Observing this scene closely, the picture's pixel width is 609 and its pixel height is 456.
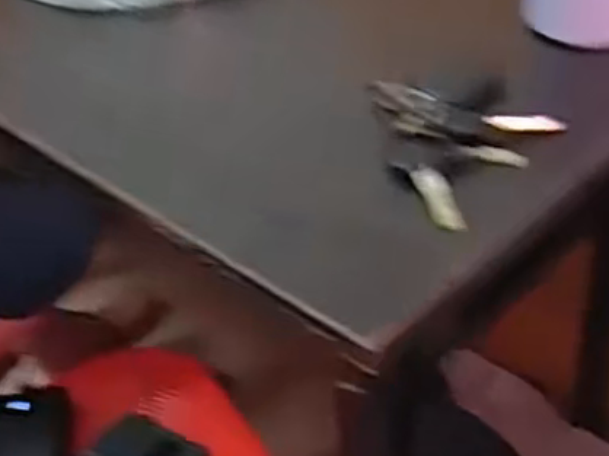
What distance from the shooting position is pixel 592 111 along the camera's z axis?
1.781 feet

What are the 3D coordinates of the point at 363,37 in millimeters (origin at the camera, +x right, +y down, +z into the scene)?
(49, -154, 765)

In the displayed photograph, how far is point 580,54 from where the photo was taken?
1.769ft

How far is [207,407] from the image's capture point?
2.352 ft

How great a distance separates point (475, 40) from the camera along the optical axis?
778 millimetres

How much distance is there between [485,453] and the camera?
0.790 meters

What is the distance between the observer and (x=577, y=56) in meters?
0.541

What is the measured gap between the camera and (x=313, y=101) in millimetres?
777

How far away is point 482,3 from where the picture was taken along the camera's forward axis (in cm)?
77.8

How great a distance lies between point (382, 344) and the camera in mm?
371
